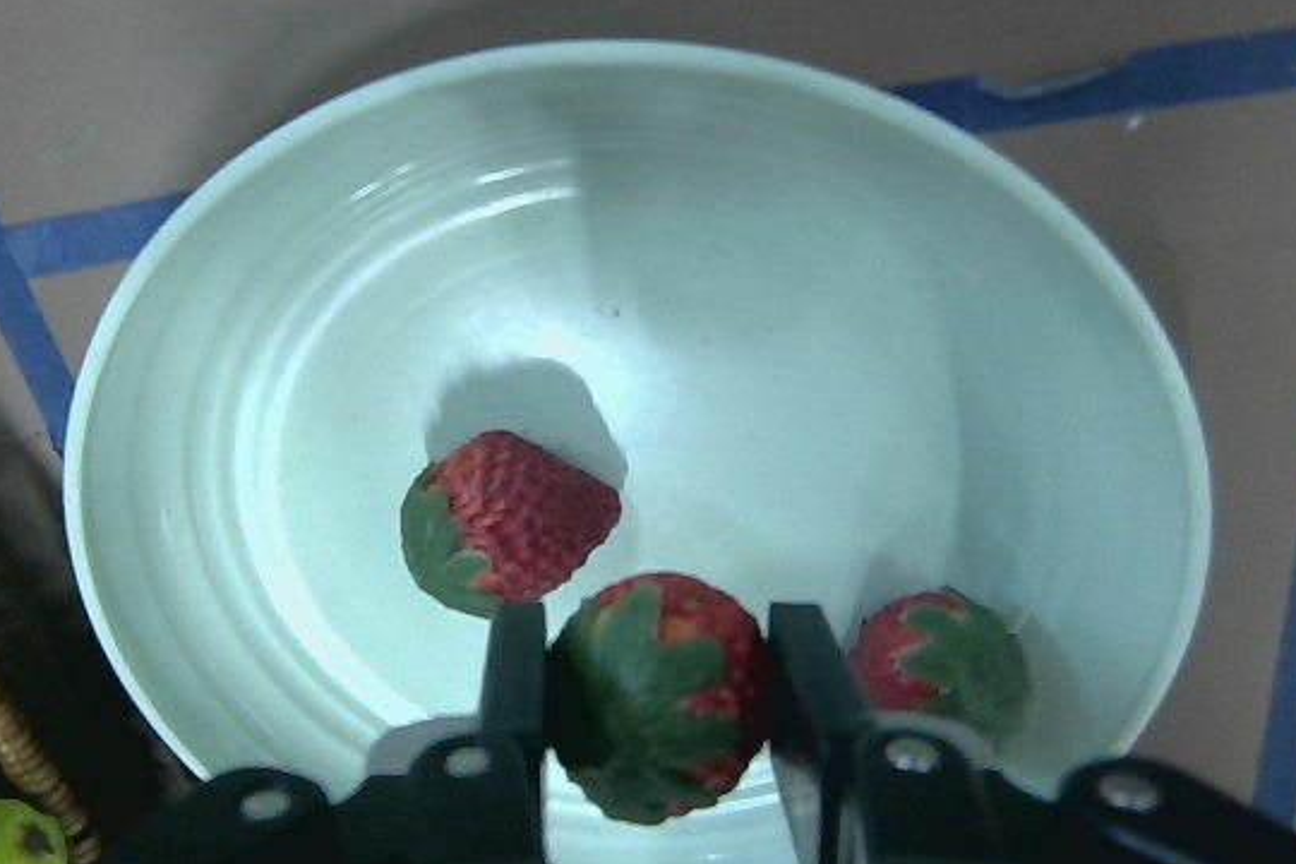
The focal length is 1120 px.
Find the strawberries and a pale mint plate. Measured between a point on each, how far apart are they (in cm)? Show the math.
Strawberries: pixel (656, 690), depth ~ 13.7 cm
Pale mint plate: pixel (754, 298), depth ~ 18.7 cm
Difference in the image plane ~ 5.5 cm
Depth difference = 18.7 - 13.7 = 5.0 cm
Total distance = sqrt(difference in the image plane**2 + depth difference**2) = sqrt(5.5**2 + 5.0**2) = 7.4 cm
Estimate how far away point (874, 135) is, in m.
0.160
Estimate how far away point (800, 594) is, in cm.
21.8
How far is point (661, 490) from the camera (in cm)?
20.9
